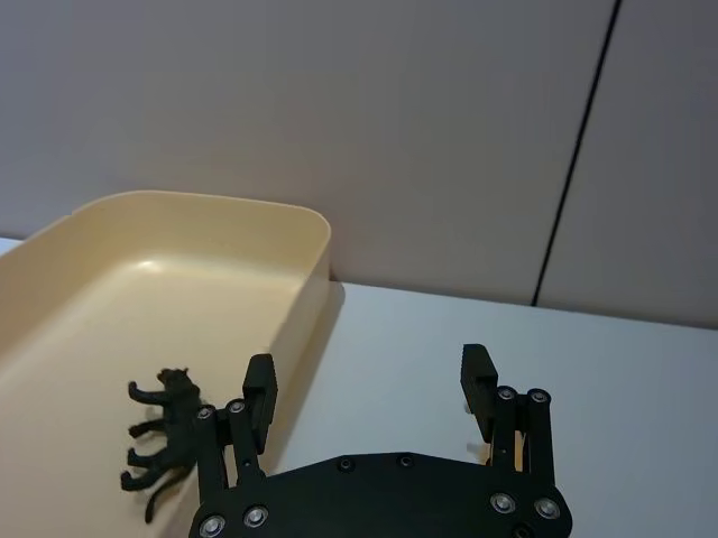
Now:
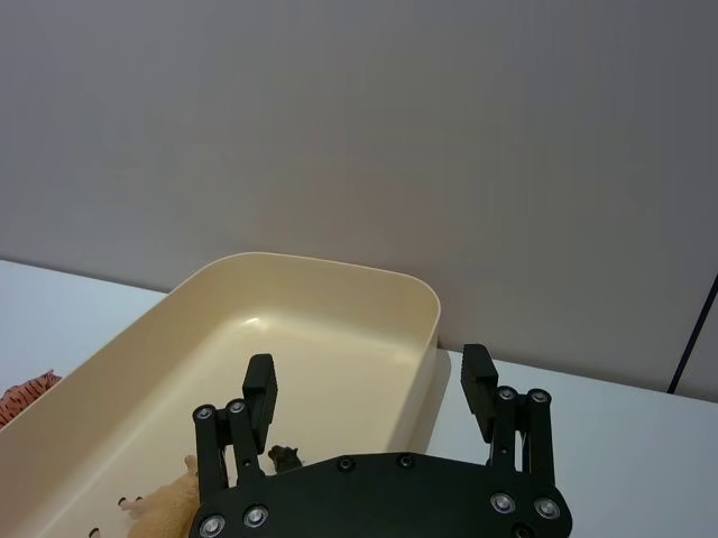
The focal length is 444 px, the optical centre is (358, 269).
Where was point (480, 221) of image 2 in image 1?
[364, 146]
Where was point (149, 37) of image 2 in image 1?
out of view
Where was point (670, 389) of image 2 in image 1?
[534, 301]
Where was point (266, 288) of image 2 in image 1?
[158, 229]
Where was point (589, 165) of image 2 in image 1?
[455, 86]
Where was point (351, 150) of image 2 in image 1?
[238, 75]
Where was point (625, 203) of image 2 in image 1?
[486, 123]
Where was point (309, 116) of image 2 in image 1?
[192, 36]
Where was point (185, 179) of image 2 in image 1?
[61, 111]
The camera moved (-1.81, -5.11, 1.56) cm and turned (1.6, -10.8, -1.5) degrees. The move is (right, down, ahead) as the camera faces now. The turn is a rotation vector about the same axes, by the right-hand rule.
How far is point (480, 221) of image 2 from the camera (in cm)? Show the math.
Match in image 1: (364, 146)
Lens distortion: small
With the camera's turn undone = (364, 146) rotated by (-1.6, 10.8, 1.5) degrees = (452, 158)
Disparity in y = 158 - 221 = -63 px
Pixels from centre = 158 - 269 = -111 px
Depth = (focal length * move down - pixels from centre * move ahead) / disparity = (444 * (-5.11) - (-111) * 1.56) / (-63) = (-2268.84 - (-173.16)) / (-63) = -2095.68 / (-63) = 33.3 cm
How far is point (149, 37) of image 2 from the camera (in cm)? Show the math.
Match in image 1: out of view, so can't triangulate
Depth by eye ~ 34.8 cm
